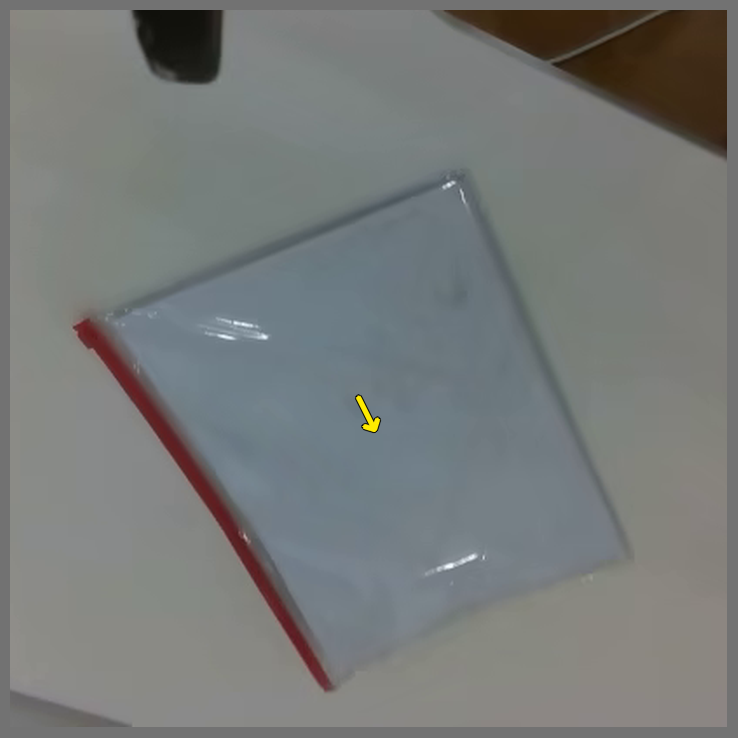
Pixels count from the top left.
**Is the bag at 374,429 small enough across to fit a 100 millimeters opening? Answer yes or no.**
No

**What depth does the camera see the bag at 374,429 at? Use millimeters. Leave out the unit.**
636

